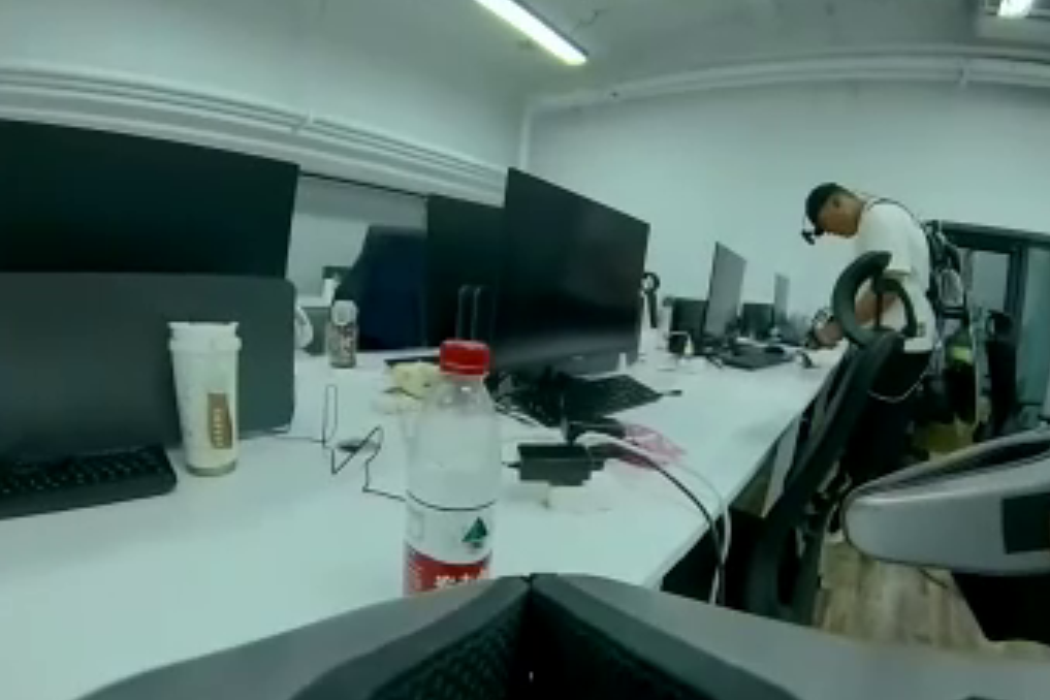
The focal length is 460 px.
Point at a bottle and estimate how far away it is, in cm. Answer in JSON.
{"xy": [450, 478], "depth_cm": 28.5}
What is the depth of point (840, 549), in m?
1.720
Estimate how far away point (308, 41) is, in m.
2.778
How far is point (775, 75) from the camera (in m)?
3.074
